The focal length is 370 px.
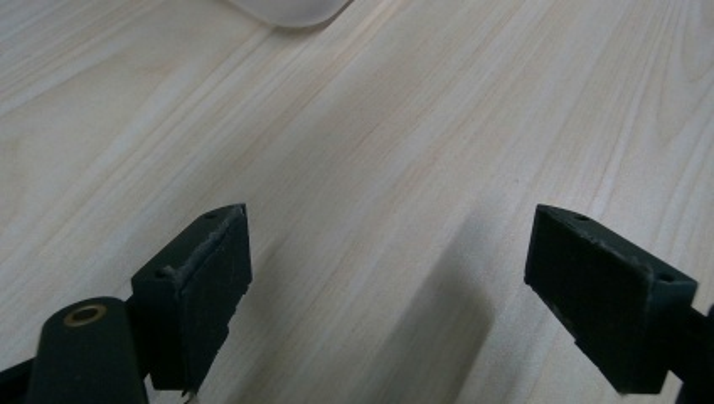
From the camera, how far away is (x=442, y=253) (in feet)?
0.40

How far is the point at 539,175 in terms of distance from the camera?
13.6cm

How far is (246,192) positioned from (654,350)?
0.363 ft

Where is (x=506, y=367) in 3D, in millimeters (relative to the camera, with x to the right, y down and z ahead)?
(45, 50, 110)

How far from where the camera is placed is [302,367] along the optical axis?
0.10 metres

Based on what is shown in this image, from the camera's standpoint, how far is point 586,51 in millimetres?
162

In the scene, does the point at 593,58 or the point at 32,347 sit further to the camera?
the point at 593,58

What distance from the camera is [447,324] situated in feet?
0.37

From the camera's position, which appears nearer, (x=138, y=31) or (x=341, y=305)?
(x=341, y=305)

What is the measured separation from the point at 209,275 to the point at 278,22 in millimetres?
113

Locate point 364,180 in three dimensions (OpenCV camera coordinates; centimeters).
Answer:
(0.3, -0.7, 12.8)

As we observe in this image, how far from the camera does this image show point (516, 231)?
0.416 ft

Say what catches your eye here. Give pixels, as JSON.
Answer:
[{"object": "bin", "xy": [290, 12]}]

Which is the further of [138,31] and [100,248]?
[138,31]

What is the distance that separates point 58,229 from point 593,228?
0.483ft

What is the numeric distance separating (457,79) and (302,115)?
0.07 metres

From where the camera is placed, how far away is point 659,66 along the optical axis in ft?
0.54

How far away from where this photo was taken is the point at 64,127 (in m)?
0.12
